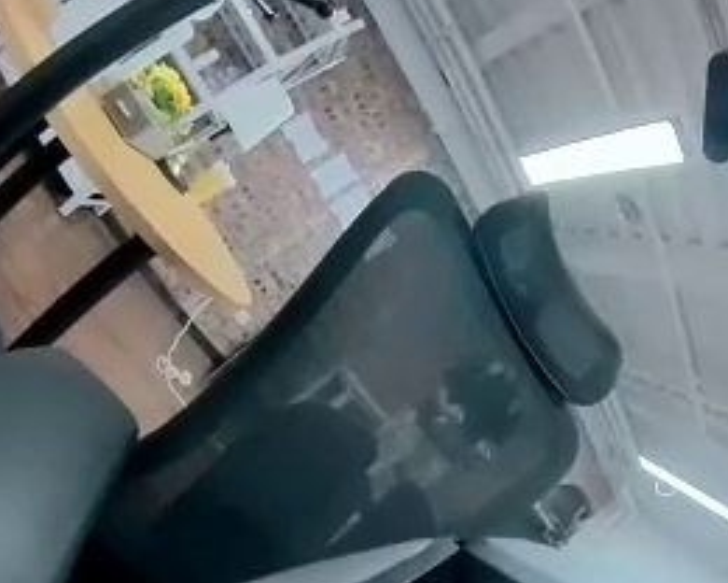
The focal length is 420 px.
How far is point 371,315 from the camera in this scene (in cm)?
42.8

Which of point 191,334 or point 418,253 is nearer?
point 418,253

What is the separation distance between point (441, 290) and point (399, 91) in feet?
7.636

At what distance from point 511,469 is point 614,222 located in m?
2.333

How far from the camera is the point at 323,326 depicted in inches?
15.88

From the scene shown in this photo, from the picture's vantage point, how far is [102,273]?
0.861m

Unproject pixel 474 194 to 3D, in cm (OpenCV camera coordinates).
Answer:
(70.8, -64.1, 266.1)

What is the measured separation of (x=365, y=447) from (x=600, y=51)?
7.208 ft

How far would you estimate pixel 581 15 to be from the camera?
168.6 cm

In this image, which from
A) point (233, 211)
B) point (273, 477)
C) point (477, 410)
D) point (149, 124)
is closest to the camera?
point (273, 477)

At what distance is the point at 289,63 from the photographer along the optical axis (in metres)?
1.905

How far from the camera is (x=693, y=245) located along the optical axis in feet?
6.091

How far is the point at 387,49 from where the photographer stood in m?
2.380

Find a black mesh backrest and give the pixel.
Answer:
(354, 410)

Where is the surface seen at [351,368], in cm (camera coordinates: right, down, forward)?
(-1.4, 7.7, 42.2)

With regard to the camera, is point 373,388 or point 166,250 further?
point 166,250

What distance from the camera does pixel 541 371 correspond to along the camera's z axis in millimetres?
541

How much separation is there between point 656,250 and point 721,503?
2402 mm
